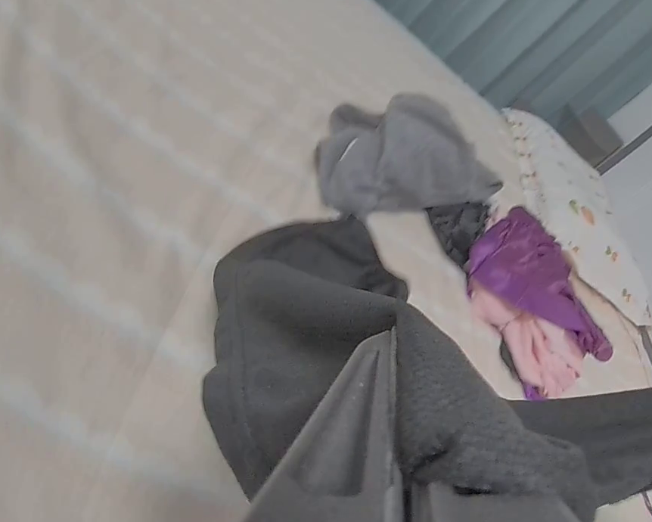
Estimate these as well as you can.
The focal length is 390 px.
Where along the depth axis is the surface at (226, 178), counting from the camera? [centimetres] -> approx. 36.5 centimetres
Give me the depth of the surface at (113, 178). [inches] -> approx. 11.6 inches
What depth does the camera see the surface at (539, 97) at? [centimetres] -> approx. 138.0 centimetres
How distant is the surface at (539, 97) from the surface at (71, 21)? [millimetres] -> approx. 1636 millimetres
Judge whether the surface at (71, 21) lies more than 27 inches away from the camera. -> nope
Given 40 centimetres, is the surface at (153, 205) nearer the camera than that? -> yep
